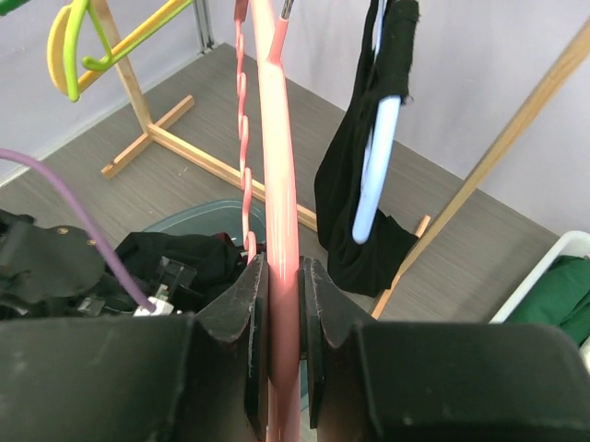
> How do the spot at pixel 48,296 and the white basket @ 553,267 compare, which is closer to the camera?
The spot at pixel 48,296 is closer to the camera.
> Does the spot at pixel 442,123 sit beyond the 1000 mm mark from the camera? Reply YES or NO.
NO
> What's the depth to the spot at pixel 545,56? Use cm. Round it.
Roughly 53 cm from the viewpoint.
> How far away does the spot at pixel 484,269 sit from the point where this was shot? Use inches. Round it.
About 27 in from the camera.
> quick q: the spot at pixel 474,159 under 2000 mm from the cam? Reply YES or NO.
YES
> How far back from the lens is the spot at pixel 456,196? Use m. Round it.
It's roughly 0.43 m from the lens.
